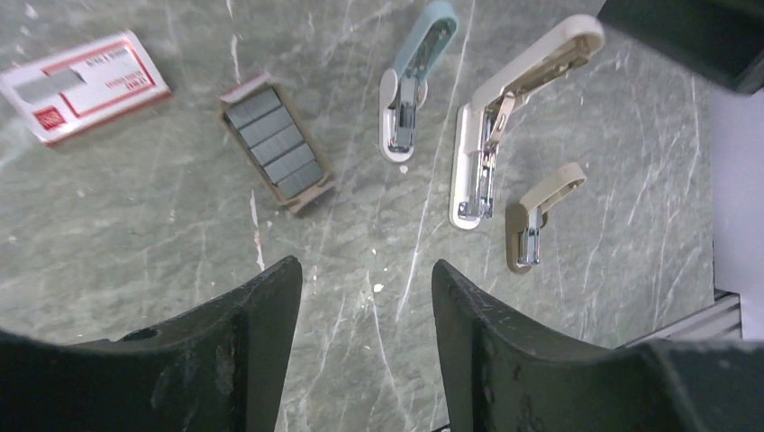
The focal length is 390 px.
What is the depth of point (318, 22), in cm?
27.4
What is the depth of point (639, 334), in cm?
46.1
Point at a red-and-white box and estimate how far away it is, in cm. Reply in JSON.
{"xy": [70, 90], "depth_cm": 20.0}
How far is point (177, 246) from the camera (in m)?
0.239
